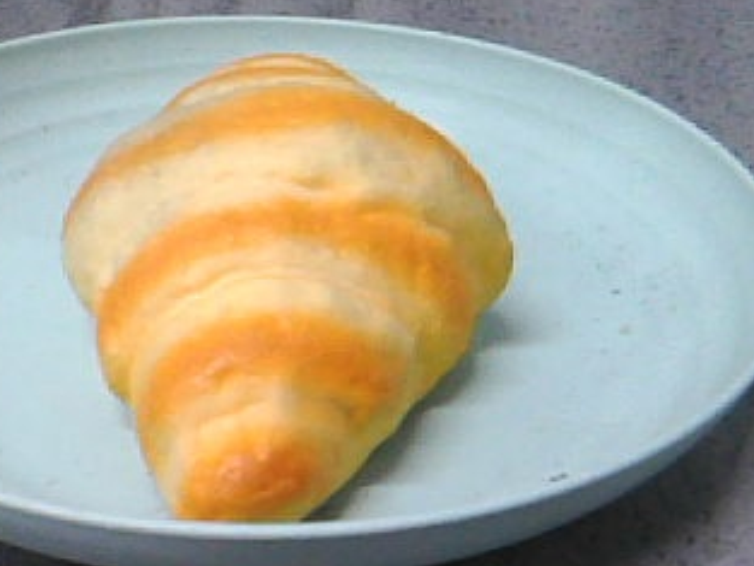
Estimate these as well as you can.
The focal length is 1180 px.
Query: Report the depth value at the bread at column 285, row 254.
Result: The camera sees the bread at column 285, row 254 at a depth of 7.7 in.
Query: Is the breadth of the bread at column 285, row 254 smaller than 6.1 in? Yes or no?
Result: yes
